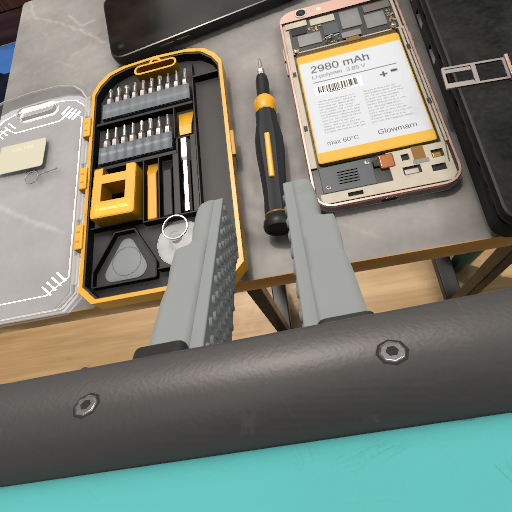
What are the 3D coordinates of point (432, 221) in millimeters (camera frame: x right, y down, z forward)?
(89, -17, 196)

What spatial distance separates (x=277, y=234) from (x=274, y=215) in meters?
0.014

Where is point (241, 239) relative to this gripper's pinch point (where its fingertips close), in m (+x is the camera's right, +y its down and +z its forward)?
(-0.009, 0.009, 0.048)

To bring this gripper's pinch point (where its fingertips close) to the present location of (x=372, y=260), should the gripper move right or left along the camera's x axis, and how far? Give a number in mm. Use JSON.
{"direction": "right", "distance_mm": 58}

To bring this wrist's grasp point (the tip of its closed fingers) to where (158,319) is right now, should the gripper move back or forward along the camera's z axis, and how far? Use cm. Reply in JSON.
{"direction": "back", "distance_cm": 5.3}

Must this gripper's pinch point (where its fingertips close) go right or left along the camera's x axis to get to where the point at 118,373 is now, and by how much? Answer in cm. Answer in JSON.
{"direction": "left", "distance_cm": 2.6}

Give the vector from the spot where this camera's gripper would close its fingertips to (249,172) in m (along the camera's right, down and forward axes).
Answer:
(-0.005, -0.032, 0.078)

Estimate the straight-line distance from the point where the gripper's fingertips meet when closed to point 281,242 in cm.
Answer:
5.9

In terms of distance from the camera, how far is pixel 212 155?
232 millimetres

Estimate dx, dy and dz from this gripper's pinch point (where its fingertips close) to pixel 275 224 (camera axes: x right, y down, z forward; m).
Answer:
(0.009, 0.001, 0.045)

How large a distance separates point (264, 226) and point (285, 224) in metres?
0.011

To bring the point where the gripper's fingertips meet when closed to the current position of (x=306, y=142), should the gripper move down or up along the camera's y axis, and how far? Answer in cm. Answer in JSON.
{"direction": "up", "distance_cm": 4.8}

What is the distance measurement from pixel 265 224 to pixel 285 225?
1.0 cm

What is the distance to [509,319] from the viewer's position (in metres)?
0.057

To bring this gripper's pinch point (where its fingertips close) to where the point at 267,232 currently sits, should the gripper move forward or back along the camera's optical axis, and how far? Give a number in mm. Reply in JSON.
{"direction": "forward", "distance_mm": 53}

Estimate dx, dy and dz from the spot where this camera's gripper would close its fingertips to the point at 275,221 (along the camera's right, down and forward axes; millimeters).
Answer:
(9, 0, 45)

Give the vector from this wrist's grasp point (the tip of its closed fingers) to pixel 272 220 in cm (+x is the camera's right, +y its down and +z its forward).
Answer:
(0.7, -0.1, 4.5)

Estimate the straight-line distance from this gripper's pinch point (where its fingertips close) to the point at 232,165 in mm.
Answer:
76

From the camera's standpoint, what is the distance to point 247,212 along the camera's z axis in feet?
0.722

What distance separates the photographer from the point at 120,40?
0.941 feet
